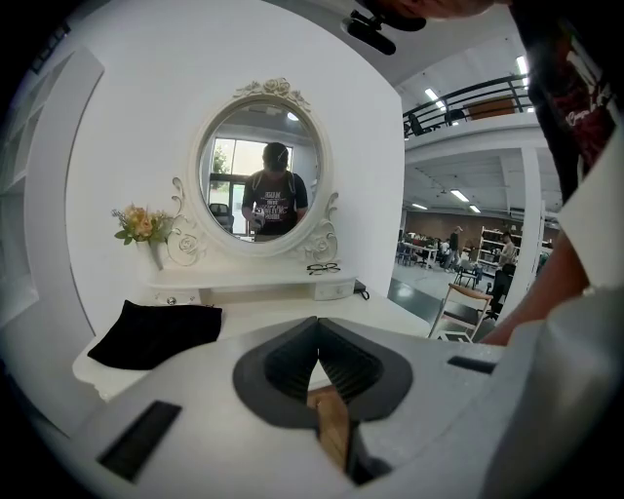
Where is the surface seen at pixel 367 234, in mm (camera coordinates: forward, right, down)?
(712, 272, -66)

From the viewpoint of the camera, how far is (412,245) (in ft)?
15.627

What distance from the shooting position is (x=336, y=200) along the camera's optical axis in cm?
60.3

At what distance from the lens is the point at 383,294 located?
88.6 cm

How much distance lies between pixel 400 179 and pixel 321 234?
0.624m

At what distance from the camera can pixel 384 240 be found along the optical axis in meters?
0.782

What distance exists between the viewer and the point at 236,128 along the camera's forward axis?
0.413 metres

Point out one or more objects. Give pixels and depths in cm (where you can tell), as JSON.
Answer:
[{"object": "oval mirror", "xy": [260, 179]}, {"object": "dressing table", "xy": [277, 313], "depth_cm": 43.4}, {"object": "black cloth", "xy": [157, 331]}]

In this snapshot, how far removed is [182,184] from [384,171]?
90.0 cm

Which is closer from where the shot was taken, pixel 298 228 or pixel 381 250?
pixel 298 228

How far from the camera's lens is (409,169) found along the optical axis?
276.6cm

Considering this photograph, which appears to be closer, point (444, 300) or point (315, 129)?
point (315, 129)

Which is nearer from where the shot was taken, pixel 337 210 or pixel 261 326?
pixel 261 326

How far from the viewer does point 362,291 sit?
59.0cm

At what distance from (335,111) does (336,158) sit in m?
0.233

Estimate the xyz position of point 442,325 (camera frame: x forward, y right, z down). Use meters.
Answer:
(1.029, 1.223, 0.736)

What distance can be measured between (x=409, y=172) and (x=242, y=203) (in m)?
3.940

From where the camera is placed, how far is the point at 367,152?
2.042 ft
